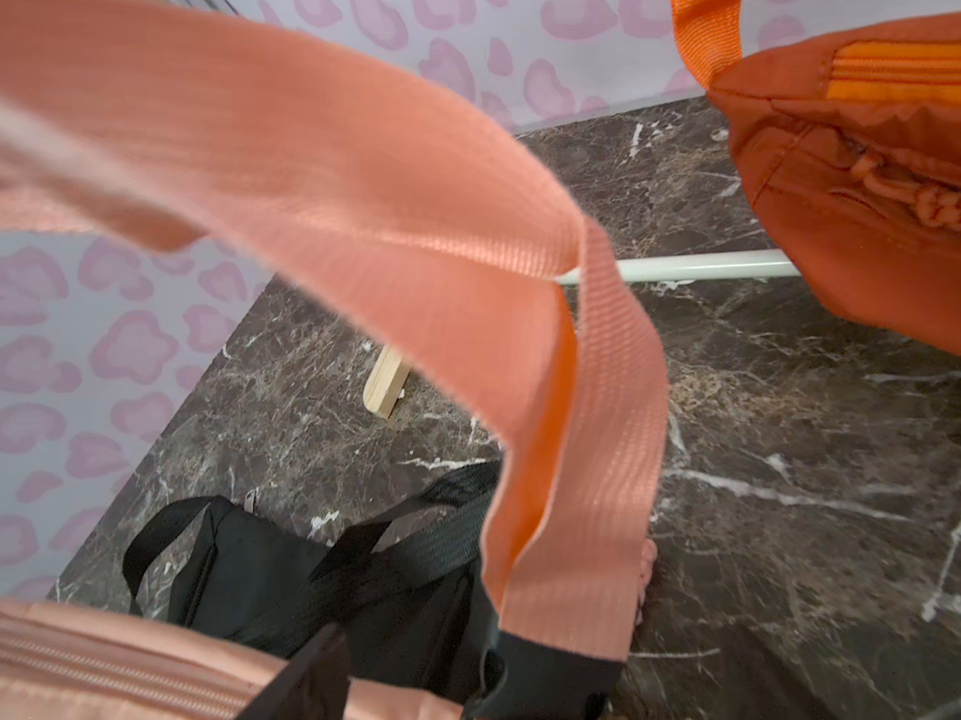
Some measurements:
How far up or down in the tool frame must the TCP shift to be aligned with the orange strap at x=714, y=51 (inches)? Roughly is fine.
Move 4 inches up.
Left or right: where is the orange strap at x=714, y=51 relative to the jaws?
From what I can see, right.
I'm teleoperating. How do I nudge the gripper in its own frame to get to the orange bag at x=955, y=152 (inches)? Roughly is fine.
Move 5 inches to the right, 3 inches up and 4 inches forward.
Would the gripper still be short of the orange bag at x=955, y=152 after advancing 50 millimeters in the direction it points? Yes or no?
yes
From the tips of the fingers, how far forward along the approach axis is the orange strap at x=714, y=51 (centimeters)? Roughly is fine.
The orange strap at x=714, y=51: 18 centimeters.
